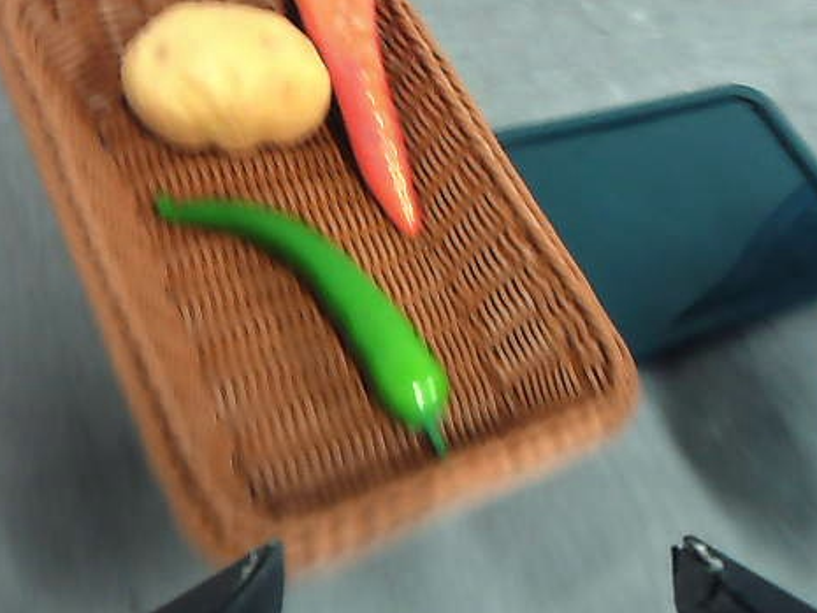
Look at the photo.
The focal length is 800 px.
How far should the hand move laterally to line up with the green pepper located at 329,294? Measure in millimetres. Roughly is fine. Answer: 68 mm to the left
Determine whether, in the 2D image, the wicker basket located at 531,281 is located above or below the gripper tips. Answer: above
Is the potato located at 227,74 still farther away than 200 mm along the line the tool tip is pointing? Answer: yes
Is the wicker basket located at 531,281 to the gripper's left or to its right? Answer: right
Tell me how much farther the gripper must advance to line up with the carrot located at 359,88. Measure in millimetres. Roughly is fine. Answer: 303 mm
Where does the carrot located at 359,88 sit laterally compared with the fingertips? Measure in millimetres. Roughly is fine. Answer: 60 mm to the left
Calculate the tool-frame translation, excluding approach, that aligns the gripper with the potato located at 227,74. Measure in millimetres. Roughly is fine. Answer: 114 mm to the left, then 85 mm up
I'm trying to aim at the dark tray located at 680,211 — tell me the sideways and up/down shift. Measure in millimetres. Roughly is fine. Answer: 120 mm to the right, then 12 mm up
